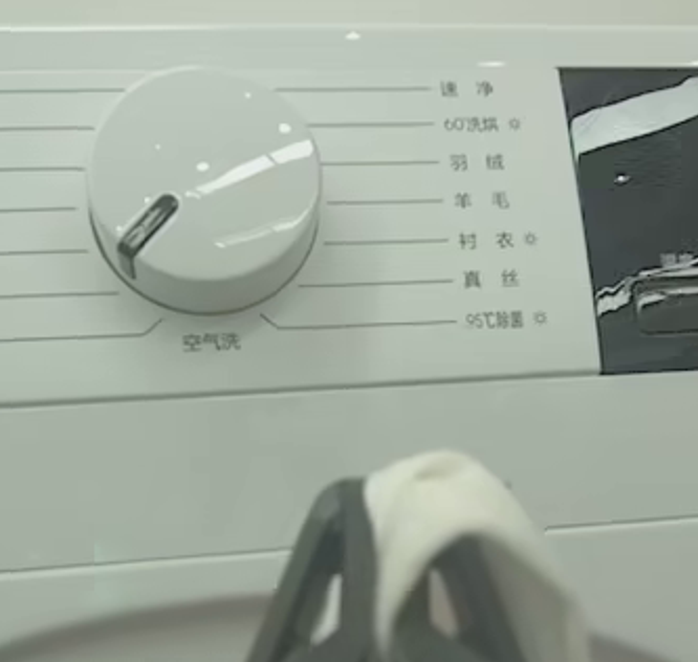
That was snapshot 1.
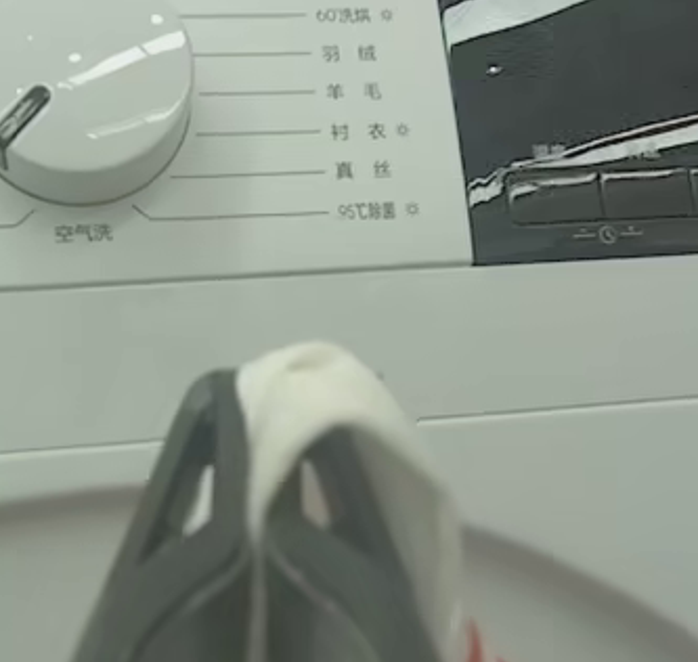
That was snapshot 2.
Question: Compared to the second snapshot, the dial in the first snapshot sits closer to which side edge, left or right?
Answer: right

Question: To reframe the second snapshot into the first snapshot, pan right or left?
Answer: left

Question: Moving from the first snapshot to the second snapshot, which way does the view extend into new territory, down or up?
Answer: down

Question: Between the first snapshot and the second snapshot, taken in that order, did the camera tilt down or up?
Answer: down

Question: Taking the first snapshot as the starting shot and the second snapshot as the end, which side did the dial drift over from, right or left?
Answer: right

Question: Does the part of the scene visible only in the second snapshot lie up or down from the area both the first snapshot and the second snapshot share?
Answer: down

